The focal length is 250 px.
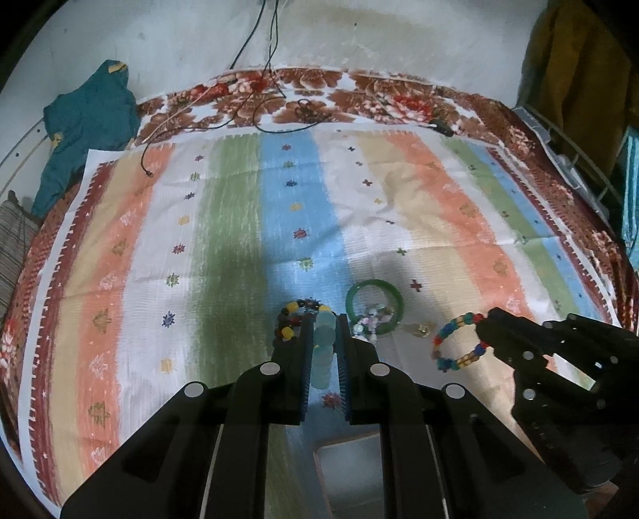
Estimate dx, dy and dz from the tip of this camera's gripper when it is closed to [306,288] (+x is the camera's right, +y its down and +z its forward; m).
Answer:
(-0.021, -0.003, 0.181)

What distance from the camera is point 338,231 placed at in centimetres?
36.4

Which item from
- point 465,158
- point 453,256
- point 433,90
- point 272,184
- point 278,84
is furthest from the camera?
point 433,90

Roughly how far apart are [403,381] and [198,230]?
1.197 feet

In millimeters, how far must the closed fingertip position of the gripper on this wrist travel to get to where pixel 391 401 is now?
70

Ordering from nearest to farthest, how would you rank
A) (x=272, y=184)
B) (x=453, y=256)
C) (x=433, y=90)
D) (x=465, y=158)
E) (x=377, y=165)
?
1. (x=453, y=256)
2. (x=272, y=184)
3. (x=377, y=165)
4. (x=465, y=158)
5. (x=433, y=90)

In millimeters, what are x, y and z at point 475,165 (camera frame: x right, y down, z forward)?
(421, -271, 548)

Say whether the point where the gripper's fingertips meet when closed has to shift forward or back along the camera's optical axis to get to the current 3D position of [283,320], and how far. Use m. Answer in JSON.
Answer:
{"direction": "forward", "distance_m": 0.152}

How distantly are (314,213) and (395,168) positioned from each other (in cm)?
22.8

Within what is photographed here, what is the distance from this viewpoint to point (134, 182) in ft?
1.320

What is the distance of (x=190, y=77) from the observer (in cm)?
58.4

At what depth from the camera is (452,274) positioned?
1.107 feet

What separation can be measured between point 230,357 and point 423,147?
0.625 m

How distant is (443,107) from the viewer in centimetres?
68.3

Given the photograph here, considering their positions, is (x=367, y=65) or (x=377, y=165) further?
(x=367, y=65)

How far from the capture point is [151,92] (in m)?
0.566

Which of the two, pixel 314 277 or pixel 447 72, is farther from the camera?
pixel 447 72

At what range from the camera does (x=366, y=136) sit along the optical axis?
547 mm

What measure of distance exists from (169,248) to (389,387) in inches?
14.46

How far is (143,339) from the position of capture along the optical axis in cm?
24.2

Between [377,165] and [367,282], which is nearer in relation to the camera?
[367,282]

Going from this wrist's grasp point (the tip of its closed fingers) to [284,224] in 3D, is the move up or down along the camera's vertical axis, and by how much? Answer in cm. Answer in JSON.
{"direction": "up", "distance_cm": 9.5}

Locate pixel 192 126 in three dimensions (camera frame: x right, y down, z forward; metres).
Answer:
(-0.361, -0.376, 0.527)

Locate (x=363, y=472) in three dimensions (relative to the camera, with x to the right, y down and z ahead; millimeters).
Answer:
(33, 176, 149)

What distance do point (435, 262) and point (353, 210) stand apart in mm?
155

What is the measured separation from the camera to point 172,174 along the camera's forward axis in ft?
1.370

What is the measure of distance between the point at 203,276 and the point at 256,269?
7.6 cm
